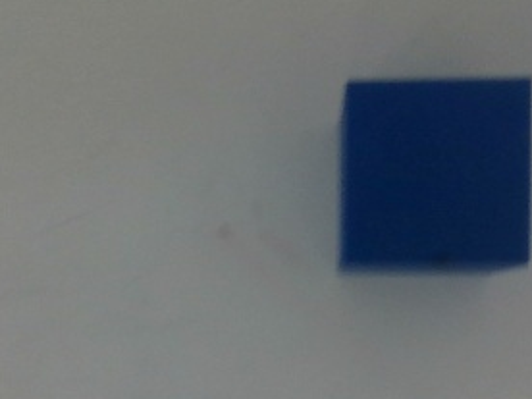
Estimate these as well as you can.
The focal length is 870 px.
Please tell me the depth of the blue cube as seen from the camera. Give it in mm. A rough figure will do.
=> 240 mm or so.
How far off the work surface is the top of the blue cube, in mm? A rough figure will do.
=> It reaches 52 mm.
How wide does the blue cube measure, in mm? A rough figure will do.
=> Looks like 51 mm.
